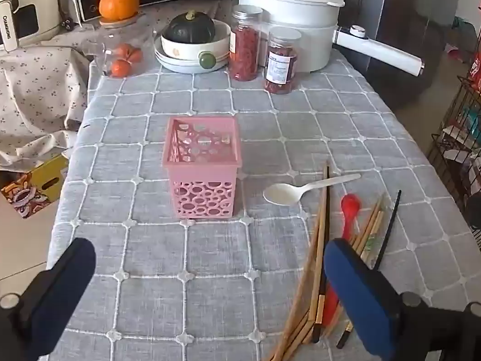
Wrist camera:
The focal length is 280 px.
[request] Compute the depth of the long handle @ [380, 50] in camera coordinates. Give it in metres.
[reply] I'd estimate 0.458 metres.
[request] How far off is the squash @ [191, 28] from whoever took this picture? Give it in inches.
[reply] Its depth is about 20.1 inches.
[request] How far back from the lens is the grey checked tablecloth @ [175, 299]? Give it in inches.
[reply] I'd say 10.3 inches.
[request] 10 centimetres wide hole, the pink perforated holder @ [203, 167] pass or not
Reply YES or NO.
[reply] YES.
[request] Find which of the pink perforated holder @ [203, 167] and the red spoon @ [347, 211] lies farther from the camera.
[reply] The red spoon.
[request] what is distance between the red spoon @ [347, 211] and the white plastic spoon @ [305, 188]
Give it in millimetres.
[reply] Roughly 63 millimetres.
